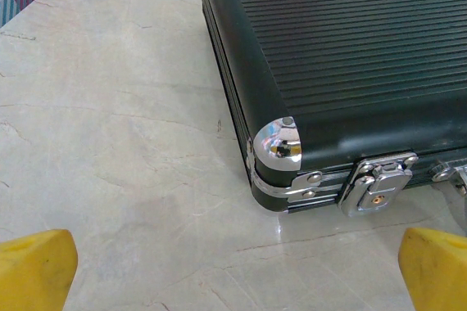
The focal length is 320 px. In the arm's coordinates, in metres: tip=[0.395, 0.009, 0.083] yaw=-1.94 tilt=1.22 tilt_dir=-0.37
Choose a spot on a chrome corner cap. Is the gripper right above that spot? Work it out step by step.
Chrome corner cap: pixel (277, 149)
Spot straight below the gripper: (233, 309)
Gap right in the picture ≈ 0.015 m
Gap up in the picture ≈ 0.040 m
Picture right, in the arm's axes = (cos(yaw), sin(yaw)) = (cos(-1.94), sin(-1.94)) = (-0.361, -0.933)
Picture up, in the arm's axes = (-sin(yaw), cos(yaw)) = (0.933, -0.361)
Move = gap right * picture right + gap up * picture up = 0.015 * (-0.361, -0.933) + 0.040 * (0.933, -0.361) = (0.032, -0.028) m
New position = tip + move = (0.395, 0.009) + (0.032, -0.028) = (0.427, -0.019) m
Distance to move = sqrt(0.032^2 + (-0.028)^2) = 0.043 m
Lined up (within 0.02 m)? 0.043 >= 0.02, so no
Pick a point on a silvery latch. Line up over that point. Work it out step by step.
Silvery latch: pixel (381, 178)
Spot straight below the gripper: (233, 309)
Gap right in the picture ≈ 0.061 m
Gap up in the picture ≈ 0.037 m
Picture right, in the arm's axes = (cos(yaw), sin(yaw)) = (cos(-1.94), sin(-1.94)) = (-0.361, -0.933)
Picture up, in the arm's axes = (-sin(yaw), cos(yaw)) = (0.933, -0.361)
Move = gap right * picture right + gap up * picture up = 0.061 * (-0.361, -0.933) + 0.037 * (0.933, -0.361) = (0.013, -0.070) m
New position = tip + move = (0.395, 0.009) + (0.013, -0.070) = (0.408, -0.061) m
Distance to move = sqrt(0.013^2 + (-0.070)^2) = 0.071 m
Lined up to begin with (within 0.02 m)? 0.071 >= 0.02, so no
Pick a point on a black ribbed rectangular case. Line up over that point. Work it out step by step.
Black ribbed rectangular case: pixel (355, 41)
Spot straight below the gripper: (233, 309)
Gap right in the picture ≈ 0.059 m
Gap up in the picture ≈ 0.101 m
Picture right, in the arm's axes = (cos(yaw), sin(yaw)) = (cos(-1.94), sin(-1.94)) = (-0.361, -0.933)
Picture up, in the arm's axes = (-sin(yaw), cos(yaw)) = (0.933, -0.361)
Move = gap right * picture right + gap up * picture up = 0.059 * (-0.361, -0.933) + 0.101 * (0.933, -0.361) = (0.073, -0.092) m
New position = tip + move = (0.395, 0.009) + (0.073, -0.092) = (0.468, -0.083) m
Distance to move = sqrt(0.073^2 + (-0.092)^2) = 0.117 m
Lined up to begin with (within 0.02 m)? 0.117 >= 0.02, so no
